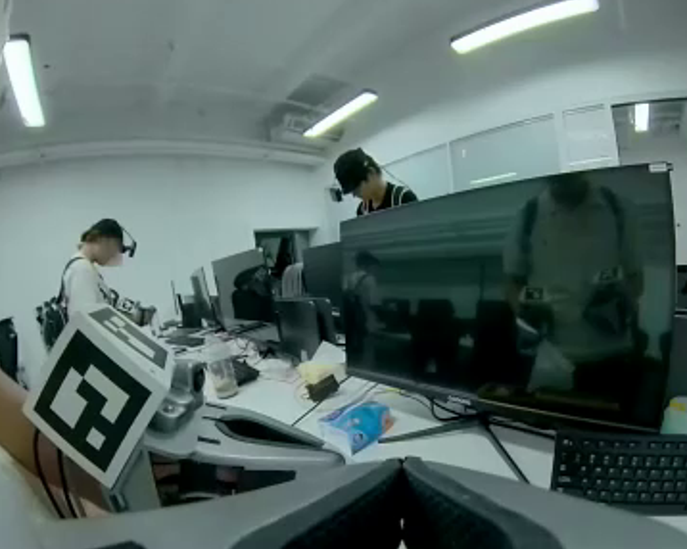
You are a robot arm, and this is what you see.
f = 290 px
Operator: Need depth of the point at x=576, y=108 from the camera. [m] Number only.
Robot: 1.921
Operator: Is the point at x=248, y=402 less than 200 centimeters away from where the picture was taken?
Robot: yes
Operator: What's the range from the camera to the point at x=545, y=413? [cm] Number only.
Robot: 32.3
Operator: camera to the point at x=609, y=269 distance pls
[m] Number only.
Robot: 0.273
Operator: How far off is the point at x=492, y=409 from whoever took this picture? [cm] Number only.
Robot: 39.1
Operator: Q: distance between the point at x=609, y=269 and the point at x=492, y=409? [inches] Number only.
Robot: 11.0
